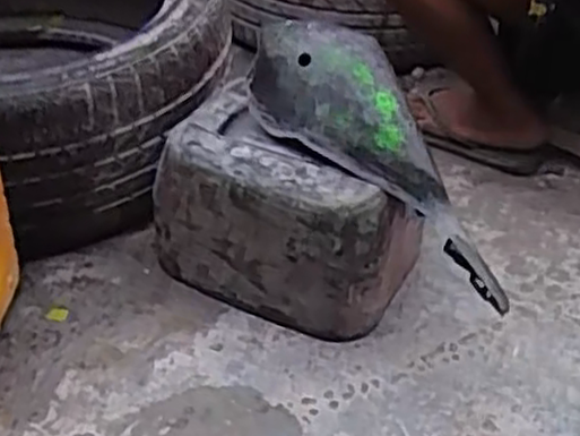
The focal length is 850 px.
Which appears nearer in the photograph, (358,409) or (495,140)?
(358,409)

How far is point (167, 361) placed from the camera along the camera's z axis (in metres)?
1.01

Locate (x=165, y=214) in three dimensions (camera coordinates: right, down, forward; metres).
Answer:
(-0.156, -0.004, 1.066)

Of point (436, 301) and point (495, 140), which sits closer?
point (436, 301)

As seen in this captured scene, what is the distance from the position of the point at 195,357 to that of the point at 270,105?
0.32m

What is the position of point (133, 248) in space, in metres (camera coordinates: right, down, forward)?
(-0.214, 0.042, 1.171)

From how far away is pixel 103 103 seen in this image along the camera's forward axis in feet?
3.44

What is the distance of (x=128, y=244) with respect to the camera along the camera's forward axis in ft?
3.85

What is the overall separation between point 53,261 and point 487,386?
0.58m

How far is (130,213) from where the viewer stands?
1.16 m

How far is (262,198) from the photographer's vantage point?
0.97m

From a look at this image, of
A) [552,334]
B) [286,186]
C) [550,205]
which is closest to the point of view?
[286,186]

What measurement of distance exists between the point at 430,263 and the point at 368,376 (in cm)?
22.0

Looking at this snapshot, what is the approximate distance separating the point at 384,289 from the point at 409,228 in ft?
0.31

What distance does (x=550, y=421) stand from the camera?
0.96 metres

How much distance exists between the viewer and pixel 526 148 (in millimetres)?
1378

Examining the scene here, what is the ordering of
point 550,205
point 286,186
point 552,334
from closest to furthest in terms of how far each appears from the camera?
point 286,186 < point 552,334 < point 550,205

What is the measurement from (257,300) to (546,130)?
60.6 centimetres

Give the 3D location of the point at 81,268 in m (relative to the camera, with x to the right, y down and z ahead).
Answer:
(-0.276, 0.068, 1.134)

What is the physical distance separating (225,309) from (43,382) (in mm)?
238

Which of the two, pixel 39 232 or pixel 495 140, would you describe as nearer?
pixel 39 232

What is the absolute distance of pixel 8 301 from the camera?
104.3cm

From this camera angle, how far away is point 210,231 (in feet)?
3.40
